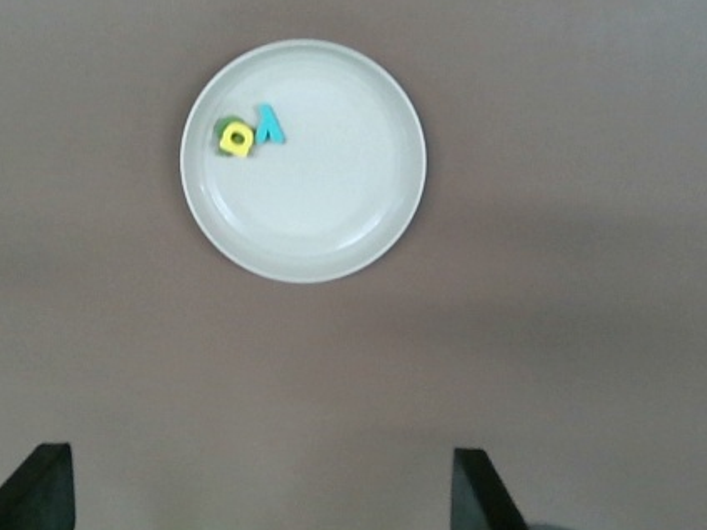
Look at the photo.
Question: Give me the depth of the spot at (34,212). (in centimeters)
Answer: Approx. 54.0 cm

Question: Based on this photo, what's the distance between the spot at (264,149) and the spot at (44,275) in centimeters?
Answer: Approx. 23.0 cm

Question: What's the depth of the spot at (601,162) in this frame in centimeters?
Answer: Approx. 55.6 cm

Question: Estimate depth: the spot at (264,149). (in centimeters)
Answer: Approx. 53.0 cm

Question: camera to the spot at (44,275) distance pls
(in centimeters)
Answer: Approx. 56.0 cm

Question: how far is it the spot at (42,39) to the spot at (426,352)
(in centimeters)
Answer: Approx. 42.6 cm

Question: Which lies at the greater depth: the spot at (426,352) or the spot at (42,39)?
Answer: The spot at (426,352)

